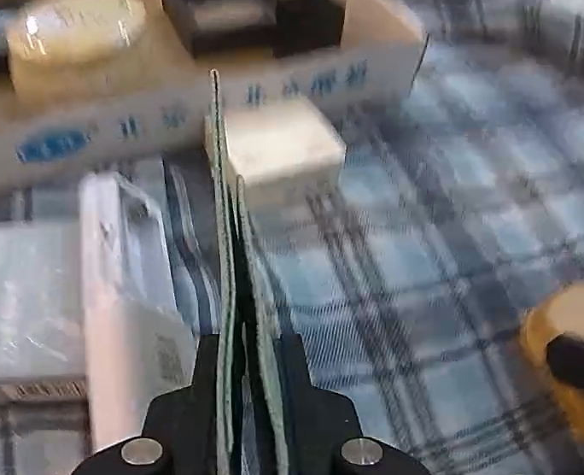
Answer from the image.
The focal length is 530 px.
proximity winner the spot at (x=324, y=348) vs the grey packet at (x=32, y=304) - The grey packet at (x=32, y=304).
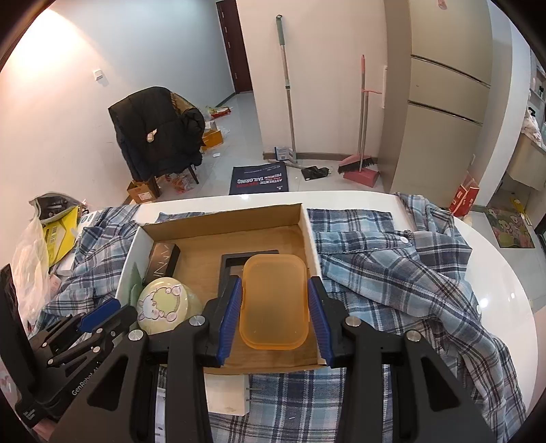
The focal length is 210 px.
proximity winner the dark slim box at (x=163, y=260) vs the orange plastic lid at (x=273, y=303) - The orange plastic lid.
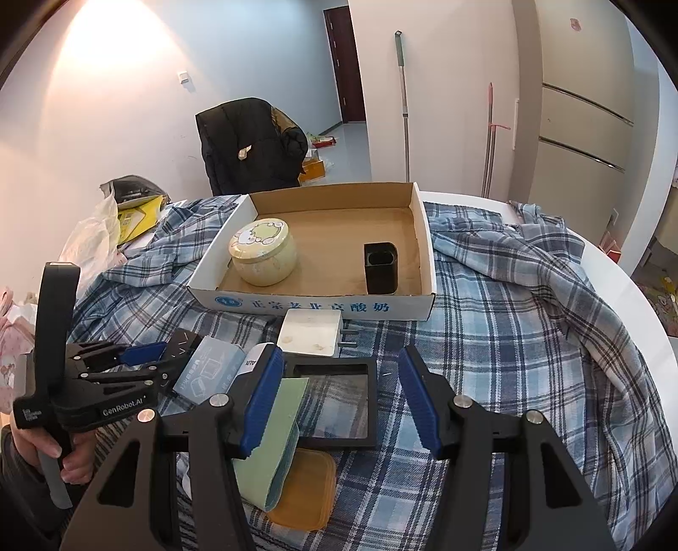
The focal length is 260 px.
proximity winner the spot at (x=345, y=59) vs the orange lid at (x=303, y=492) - The orange lid at (x=303, y=492).
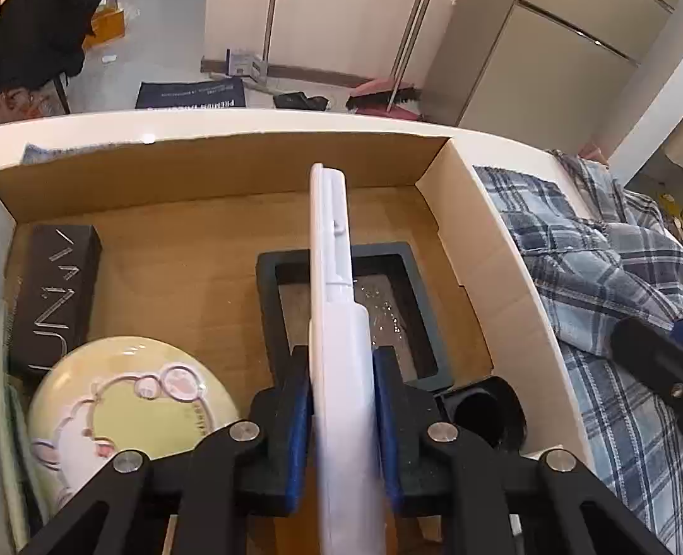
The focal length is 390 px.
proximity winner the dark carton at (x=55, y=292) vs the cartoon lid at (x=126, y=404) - The cartoon lid.
